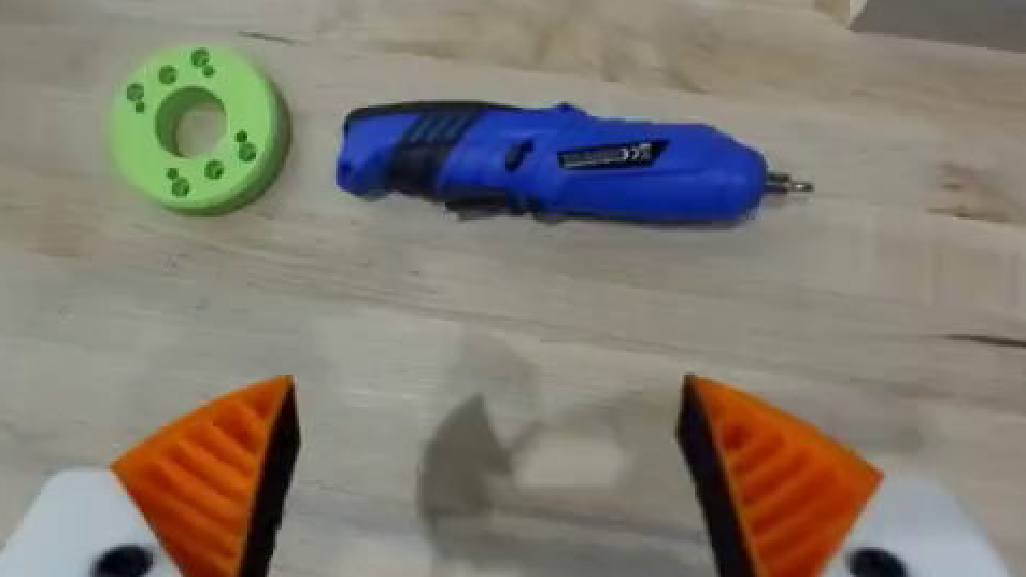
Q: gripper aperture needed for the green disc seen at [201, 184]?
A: 9.2 cm
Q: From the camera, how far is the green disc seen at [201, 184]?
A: 40.0 cm
